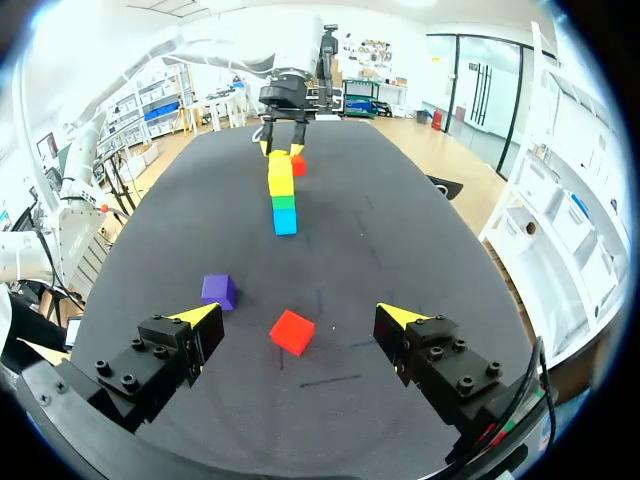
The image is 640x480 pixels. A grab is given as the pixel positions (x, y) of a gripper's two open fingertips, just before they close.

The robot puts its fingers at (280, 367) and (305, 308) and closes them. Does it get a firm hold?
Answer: Yes

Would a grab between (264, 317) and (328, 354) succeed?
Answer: Yes

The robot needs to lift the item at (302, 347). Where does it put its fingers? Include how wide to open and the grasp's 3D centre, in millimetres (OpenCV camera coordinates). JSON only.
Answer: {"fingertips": [[271, 324], [317, 350]], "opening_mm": 54, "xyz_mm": [-12, 102, 189]}

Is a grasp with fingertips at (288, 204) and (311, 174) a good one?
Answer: No

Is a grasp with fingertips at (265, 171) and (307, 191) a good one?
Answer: Yes

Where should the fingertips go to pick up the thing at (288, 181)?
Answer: [[263, 187], [300, 184]]

